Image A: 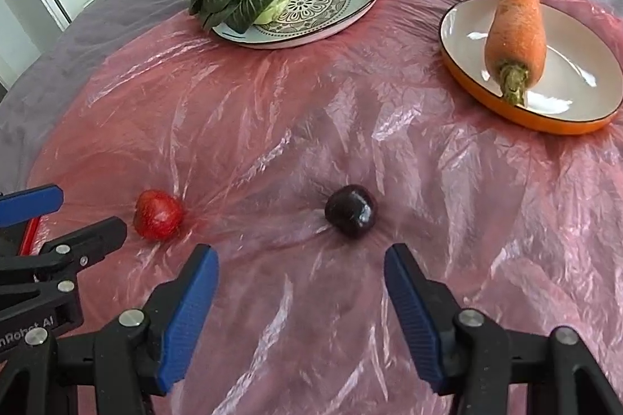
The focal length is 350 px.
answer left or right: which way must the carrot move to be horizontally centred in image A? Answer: left
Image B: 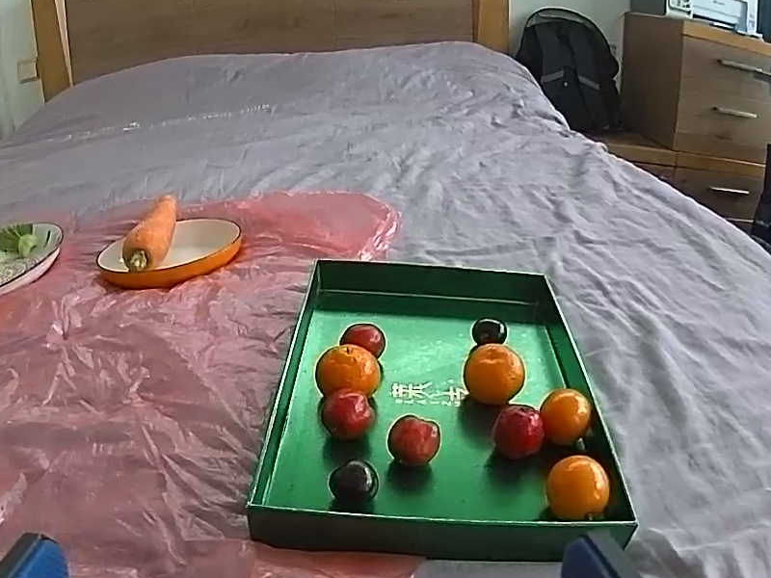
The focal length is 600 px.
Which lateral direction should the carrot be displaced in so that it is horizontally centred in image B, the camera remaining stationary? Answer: right
